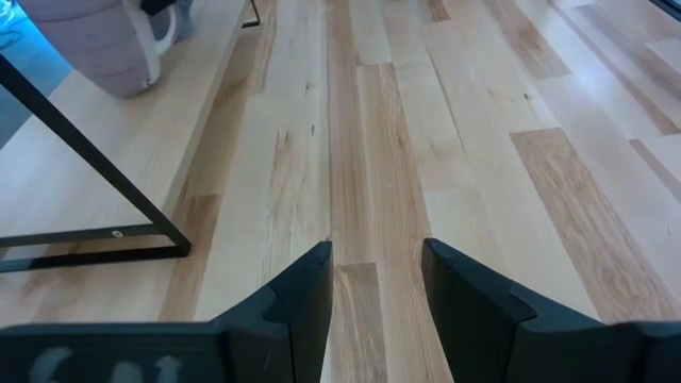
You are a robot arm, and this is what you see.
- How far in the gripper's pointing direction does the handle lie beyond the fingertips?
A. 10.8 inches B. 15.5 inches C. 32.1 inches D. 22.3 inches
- A
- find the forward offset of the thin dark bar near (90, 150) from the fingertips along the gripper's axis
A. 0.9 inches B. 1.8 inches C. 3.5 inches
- C
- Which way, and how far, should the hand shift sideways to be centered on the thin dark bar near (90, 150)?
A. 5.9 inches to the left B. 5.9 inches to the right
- A
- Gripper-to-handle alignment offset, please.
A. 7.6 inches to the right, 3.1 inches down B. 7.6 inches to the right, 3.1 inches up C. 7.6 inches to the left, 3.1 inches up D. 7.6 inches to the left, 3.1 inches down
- C
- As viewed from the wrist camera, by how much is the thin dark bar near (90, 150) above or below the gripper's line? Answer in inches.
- 0.6 inches up.
